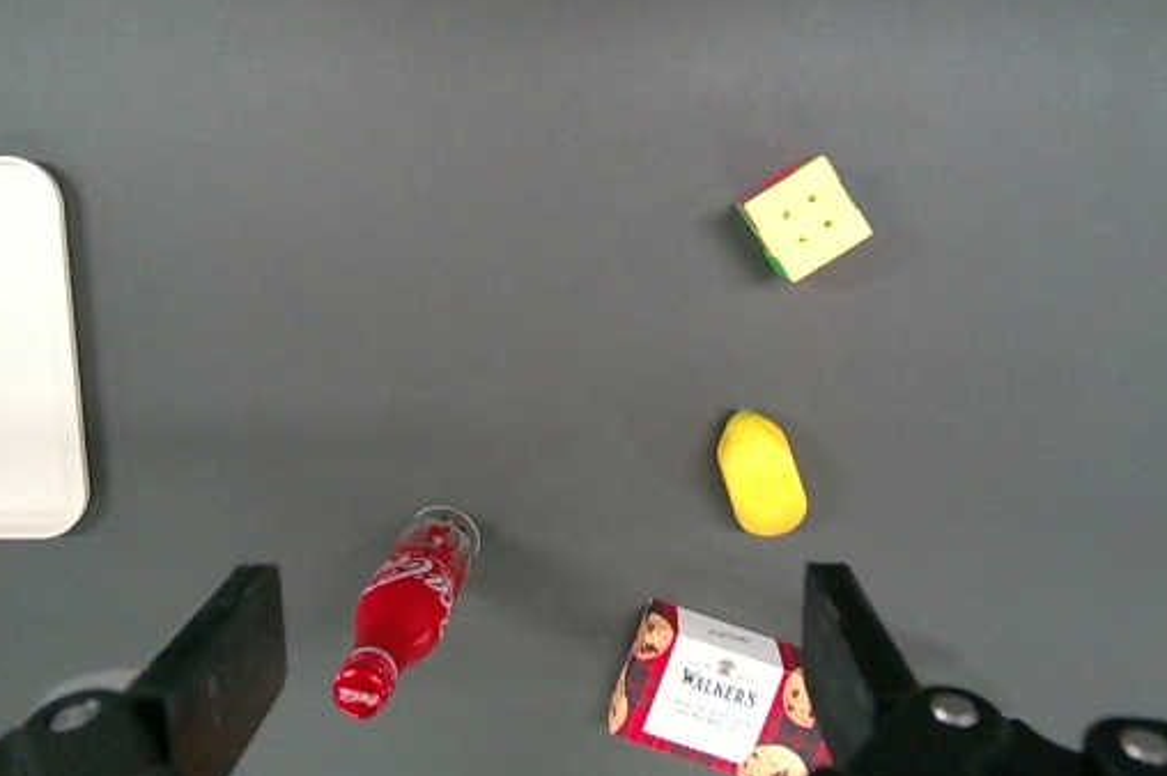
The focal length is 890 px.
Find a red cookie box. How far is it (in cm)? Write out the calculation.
Position in the image: (708, 689)
Edges: (708, 765), (754, 633)
Size in the image = sqrt((754 - 708)^2 + (765 - 633)^2) = 140 px
Physical size ≈ 9.0 cm
Distance from the camera = focal length * physical size / size in the image = 890 * 9.0 / 140 = 57.2 cm
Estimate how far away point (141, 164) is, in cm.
59.6
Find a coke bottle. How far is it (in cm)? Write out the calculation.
Position in the image: (403, 614)
Edges: (361, 596), (444, 629)
Size in the image = sqrt((444 - 361)^2 + (629 - 596)^2) = 89 px
Physical size ≈ 5.2 cm
Distance from the camera = focal length * physical size / size in the image = 890 * 5.2 / 89 = 52.0 cm
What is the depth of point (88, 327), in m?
0.609
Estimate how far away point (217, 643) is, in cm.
11.5
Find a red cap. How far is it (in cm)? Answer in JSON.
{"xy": [366, 678], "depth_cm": 44.4}
